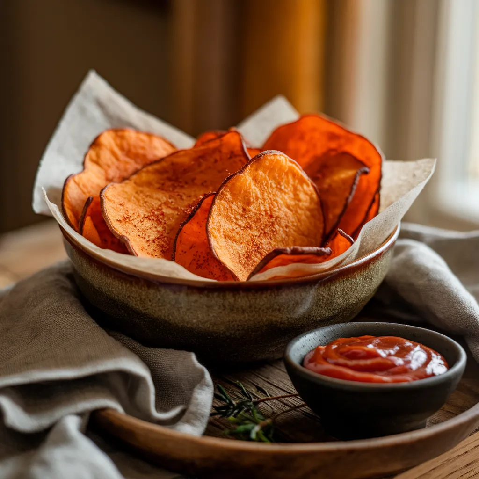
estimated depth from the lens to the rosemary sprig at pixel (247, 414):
41.7 cm
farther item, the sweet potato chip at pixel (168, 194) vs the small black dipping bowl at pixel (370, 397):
the sweet potato chip
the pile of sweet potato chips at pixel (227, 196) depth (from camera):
43.4 cm
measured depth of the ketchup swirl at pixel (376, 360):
38.4 cm
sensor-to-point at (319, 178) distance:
50.3 cm
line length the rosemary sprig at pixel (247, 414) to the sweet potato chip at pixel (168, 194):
12.1 cm
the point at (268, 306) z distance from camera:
41.3 cm
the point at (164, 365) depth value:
42.7 cm
